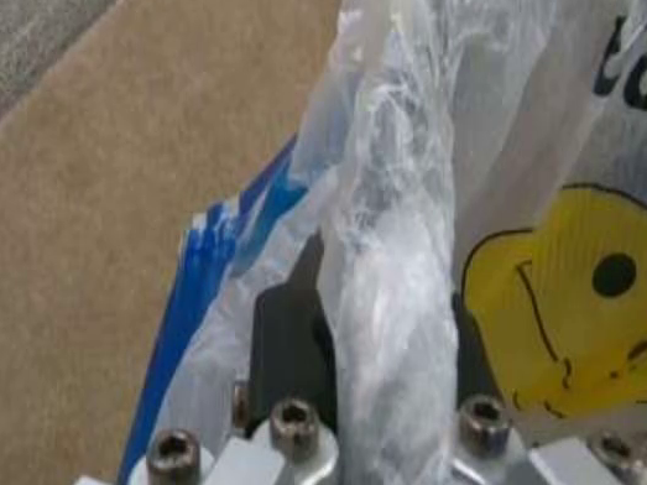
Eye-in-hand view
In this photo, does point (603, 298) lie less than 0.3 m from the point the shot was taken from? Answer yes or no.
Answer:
Yes
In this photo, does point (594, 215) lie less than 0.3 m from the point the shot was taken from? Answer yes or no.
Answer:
Yes
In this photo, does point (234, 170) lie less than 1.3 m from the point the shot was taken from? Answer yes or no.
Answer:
Yes
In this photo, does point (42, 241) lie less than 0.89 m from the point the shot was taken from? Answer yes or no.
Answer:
Yes
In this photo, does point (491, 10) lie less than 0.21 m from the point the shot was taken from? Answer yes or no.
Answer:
Yes
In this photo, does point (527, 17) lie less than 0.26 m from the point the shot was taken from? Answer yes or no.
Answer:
Yes
